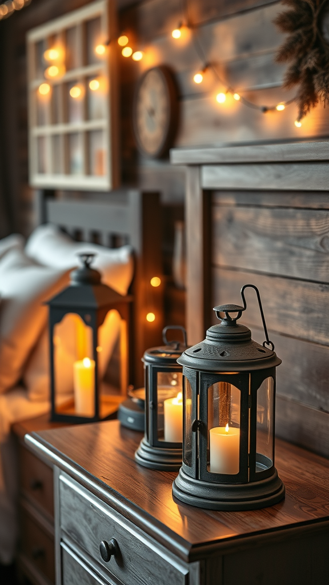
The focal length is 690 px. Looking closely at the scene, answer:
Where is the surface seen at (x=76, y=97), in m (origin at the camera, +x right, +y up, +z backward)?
(-0.37, 0.82, -2.88)

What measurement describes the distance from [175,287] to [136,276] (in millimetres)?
140

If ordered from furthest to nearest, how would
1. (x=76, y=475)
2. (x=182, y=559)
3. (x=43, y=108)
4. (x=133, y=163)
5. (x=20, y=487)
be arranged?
(x=43, y=108), (x=133, y=163), (x=20, y=487), (x=76, y=475), (x=182, y=559)

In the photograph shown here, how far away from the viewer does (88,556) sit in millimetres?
1463

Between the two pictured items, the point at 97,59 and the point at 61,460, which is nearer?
the point at 61,460

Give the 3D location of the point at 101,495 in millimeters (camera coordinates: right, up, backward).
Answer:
(-120, -390, -1320)

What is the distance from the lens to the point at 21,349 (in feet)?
7.47

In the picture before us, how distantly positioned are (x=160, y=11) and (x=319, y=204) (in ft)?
3.93

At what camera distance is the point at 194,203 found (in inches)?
73.7

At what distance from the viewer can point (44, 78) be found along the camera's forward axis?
10.3 ft

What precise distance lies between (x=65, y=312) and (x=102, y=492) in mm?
798

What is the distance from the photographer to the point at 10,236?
3.85 meters

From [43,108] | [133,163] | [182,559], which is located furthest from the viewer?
[43,108]

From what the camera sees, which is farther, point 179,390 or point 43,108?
point 43,108

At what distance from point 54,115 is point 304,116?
1.75 meters

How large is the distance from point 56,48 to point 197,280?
162 centimetres

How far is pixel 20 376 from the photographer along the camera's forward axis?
2340mm

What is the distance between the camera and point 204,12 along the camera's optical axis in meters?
2.06

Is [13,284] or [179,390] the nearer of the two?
[179,390]

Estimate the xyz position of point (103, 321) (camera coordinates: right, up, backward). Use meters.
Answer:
(-0.18, -0.09, -2.03)

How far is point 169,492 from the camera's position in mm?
1292

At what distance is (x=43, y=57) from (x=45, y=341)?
4.91 ft

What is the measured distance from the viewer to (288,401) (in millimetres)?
1598
